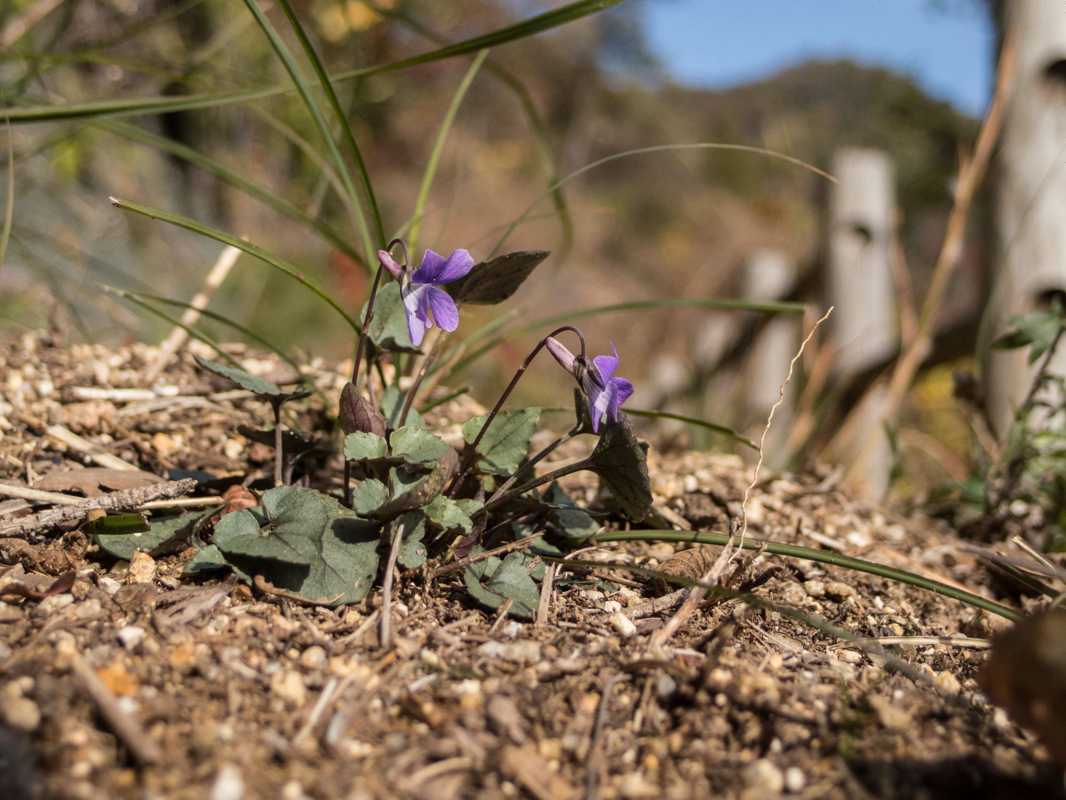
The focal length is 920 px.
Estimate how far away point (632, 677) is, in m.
0.142
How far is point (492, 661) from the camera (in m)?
0.144
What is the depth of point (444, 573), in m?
0.162
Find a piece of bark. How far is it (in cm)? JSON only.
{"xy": [96, 480], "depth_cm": 17.9}
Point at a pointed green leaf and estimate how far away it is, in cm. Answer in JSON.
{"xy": [303, 545], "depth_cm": 14.9}
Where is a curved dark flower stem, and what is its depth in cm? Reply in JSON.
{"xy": [499, 404], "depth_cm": 15.2}
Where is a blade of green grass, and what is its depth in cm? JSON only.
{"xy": [813, 556], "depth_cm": 15.3}
